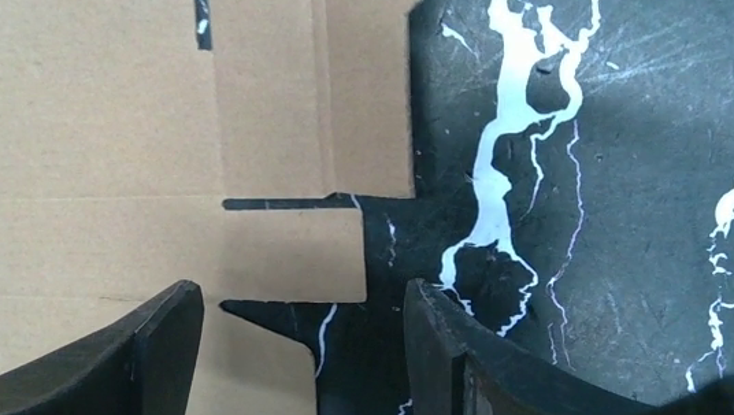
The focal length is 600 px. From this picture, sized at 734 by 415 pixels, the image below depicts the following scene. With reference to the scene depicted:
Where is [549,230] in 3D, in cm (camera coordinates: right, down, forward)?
(4.4, 0.6, 14.7)

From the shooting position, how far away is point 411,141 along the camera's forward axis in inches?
5.93

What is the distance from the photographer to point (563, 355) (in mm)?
150

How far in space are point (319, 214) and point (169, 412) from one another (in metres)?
0.064

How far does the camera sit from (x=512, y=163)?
0.146 m

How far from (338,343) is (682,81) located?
105 millimetres

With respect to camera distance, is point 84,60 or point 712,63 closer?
point 712,63

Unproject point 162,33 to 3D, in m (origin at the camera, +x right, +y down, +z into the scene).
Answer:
(-0.056, -0.048, 0.160)

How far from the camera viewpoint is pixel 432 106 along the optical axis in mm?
148

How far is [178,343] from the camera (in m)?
0.123

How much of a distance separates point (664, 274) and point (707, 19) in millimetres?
57

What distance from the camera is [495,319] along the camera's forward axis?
15.3cm

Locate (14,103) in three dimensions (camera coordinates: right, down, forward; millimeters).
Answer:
(-107, -32, 173)

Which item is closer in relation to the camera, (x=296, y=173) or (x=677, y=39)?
(x=677, y=39)

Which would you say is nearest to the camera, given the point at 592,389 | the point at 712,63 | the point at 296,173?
the point at 592,389

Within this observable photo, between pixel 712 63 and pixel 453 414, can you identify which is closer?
pixel 453 414

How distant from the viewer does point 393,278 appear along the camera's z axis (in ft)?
0.514

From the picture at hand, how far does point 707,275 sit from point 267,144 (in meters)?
0.112

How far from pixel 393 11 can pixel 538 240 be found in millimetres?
66

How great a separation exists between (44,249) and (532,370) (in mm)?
155

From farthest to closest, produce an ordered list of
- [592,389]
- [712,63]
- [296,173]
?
[296,173] > [712,63] > [592,389]

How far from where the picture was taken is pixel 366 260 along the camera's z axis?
158mm

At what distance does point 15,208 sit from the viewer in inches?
7.04
